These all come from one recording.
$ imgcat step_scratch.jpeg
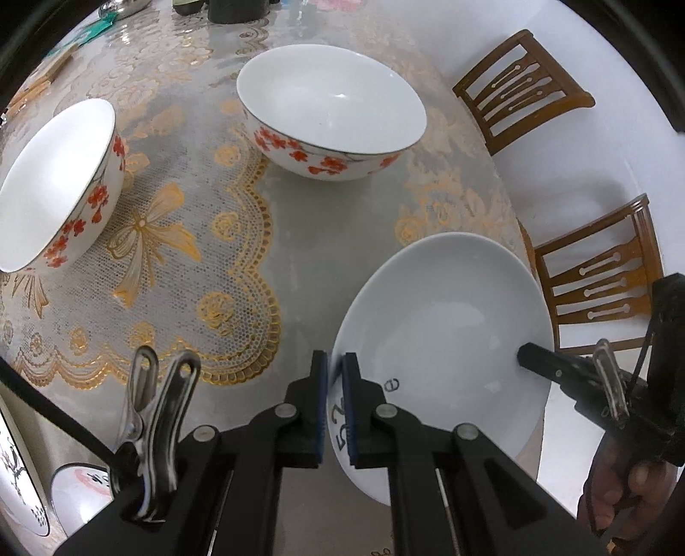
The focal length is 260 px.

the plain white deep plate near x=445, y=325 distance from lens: 15.7 cm.
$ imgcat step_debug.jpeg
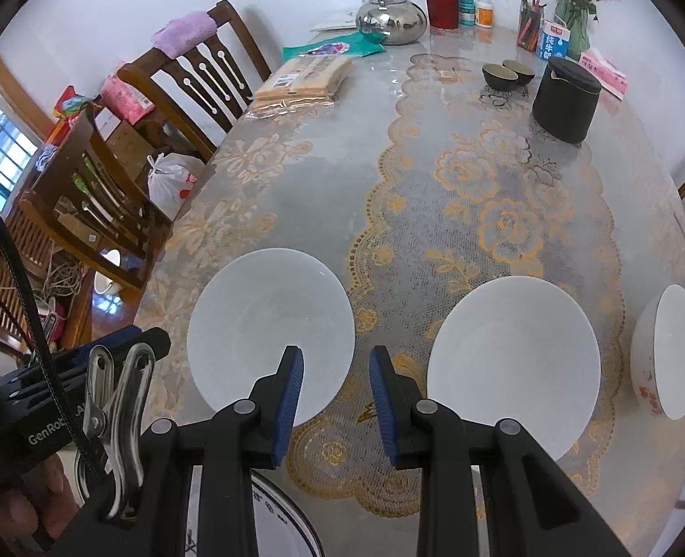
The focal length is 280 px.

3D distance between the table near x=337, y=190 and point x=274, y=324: 15.2 cm.
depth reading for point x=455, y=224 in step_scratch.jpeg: 21.9 cm.
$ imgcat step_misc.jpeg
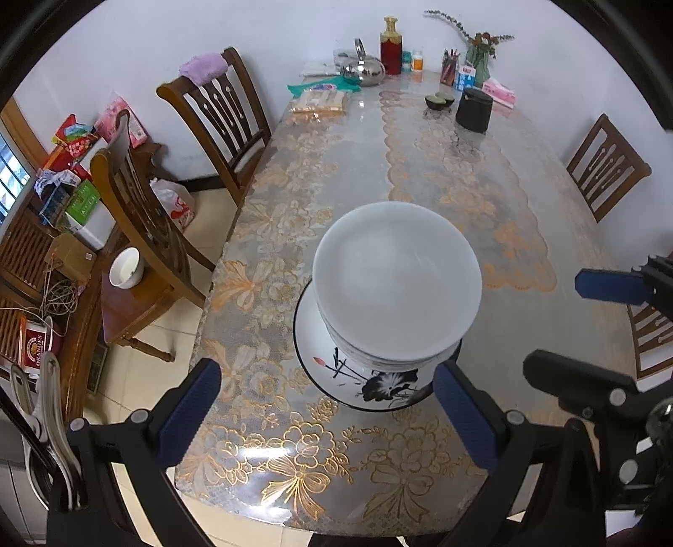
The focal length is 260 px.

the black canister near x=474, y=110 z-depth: 44.0 cm.
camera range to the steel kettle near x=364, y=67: 57.9 cm.
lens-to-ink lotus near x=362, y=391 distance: 24.4 cm.
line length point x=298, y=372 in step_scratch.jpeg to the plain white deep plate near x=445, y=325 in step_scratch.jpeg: 10.0 cm.
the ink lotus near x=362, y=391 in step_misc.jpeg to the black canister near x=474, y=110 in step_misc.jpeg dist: 66.2 cm.
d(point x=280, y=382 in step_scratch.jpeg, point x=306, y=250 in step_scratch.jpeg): 9.1 cm.
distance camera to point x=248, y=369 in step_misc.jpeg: 29.4 cm.
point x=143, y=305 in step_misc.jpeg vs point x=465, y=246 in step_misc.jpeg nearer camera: Point x=465, y=246 in step_misc.jpeg.
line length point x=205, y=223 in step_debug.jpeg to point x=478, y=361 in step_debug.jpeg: 32.4 cm.
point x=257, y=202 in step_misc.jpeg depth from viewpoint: 41.9 cm.
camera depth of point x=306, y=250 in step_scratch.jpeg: 17.9 cm.
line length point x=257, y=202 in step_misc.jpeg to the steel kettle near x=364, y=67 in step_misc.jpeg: 61.0 cm.
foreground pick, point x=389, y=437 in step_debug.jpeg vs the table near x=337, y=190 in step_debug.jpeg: Point x=389, y=437 in step_debug.jpeg.
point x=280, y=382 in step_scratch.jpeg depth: 15.9 cm.
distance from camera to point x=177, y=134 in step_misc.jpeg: 115.3 cm.
